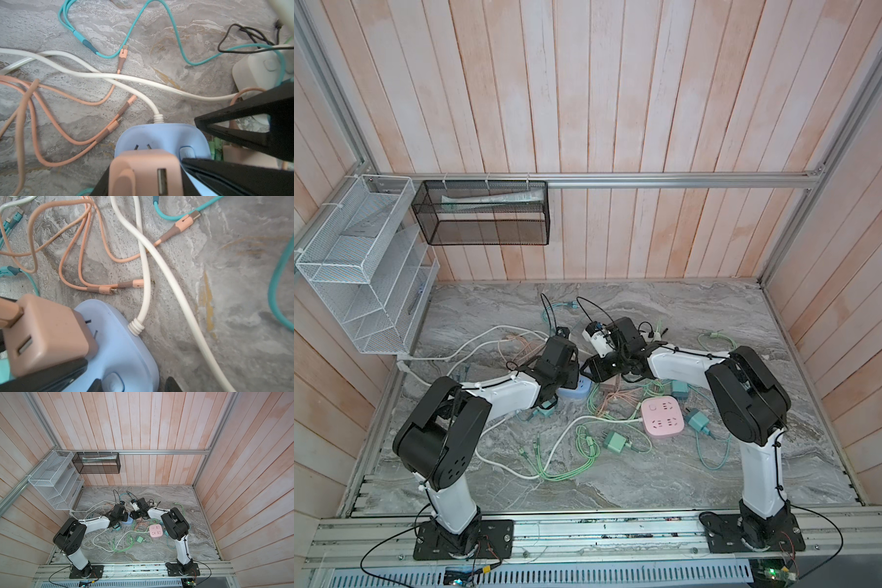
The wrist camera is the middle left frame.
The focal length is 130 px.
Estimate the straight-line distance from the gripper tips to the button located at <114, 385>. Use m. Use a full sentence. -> The separation between the fingertips and the button located at <114, 385> measures 0.010 metres.
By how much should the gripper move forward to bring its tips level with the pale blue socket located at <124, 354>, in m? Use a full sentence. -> Projected onto the approach axis, the distance from the fingertips to the pale blue socket located at <124, 354> comes to 0.012 metres.
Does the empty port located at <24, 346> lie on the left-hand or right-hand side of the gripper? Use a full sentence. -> To bring the tool in line with the empty port located at <24, 346>, nudge it left.
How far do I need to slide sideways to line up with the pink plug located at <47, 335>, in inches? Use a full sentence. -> Relative to the jaws, the side-to-side position of the pink plug located at <47, 335> is 1.6 inches to the left.
